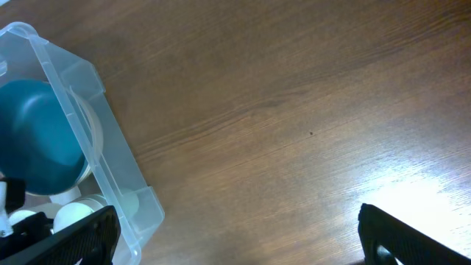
left shift needed to align gripper with the container @ column 76, row 91?
Yes.

How far in front of the tool tip does the container @ column 76, row 91 sit along the tool axis, ignoring sideways offset, in millimeters? Tell me briefly.
Around 303 mm to go.

